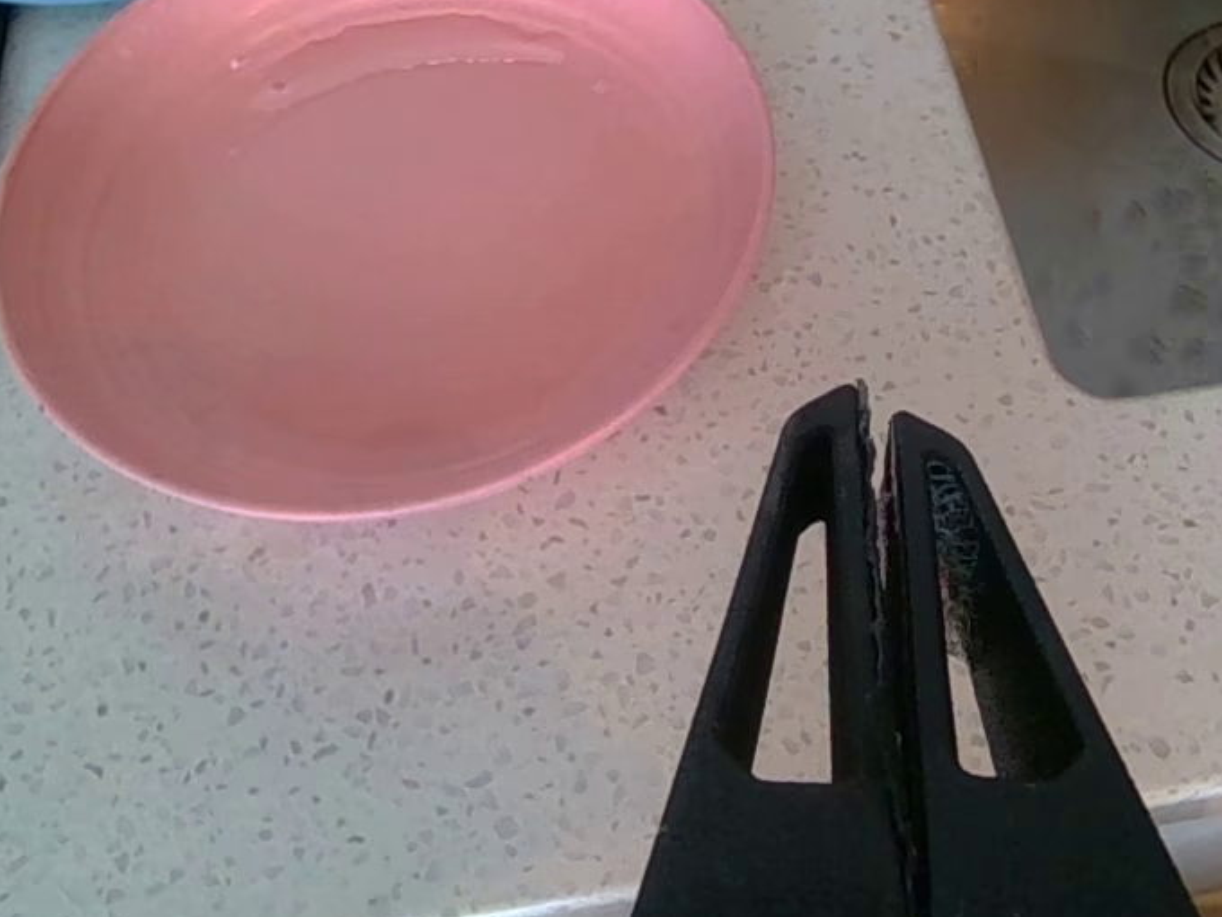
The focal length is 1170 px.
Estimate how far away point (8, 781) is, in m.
0.261
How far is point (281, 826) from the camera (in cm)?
25.6
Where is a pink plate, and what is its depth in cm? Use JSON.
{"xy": [376, 222], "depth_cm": 33.7}
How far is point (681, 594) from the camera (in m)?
0.277
